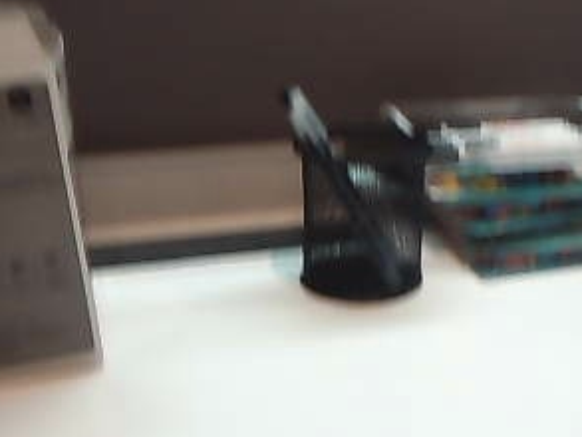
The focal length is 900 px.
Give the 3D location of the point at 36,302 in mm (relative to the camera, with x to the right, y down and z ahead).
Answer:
(-131, 44, 487)

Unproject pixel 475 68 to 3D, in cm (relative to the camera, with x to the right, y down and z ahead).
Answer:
(16.1, -13.2, 77.8)

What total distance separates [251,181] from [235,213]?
0.029 m

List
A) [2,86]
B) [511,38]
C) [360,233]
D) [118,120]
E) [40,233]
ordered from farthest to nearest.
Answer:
[511,38] > [118,120] > [360,233] > [40,233] > [2,86]

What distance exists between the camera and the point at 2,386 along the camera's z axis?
0.494 metres

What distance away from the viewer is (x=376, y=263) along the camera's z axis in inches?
22.94

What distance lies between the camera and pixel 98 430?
0.451m

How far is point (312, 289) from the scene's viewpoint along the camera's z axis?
593 mm

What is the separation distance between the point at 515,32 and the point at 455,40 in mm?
56

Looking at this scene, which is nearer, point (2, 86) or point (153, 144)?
point (2, 86)

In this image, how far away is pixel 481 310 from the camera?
22.03 inches

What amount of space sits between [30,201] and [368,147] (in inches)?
8.54

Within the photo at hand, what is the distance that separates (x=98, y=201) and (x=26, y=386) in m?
0.245

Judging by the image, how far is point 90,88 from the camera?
28.03 inches

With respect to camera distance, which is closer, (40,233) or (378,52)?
(40,233)

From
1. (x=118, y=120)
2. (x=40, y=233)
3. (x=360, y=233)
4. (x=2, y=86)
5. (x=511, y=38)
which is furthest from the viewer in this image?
(x=511, y=38)

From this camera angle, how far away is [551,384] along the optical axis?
0.475 m

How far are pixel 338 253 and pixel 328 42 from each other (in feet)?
0.721

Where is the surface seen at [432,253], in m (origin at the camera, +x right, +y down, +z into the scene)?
(0.103, 0.025, 0.651)

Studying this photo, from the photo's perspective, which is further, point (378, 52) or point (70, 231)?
point (378, 52)

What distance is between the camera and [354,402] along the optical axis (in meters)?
0.465

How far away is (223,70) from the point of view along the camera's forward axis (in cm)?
72.8

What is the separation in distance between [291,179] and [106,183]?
0.475 feet
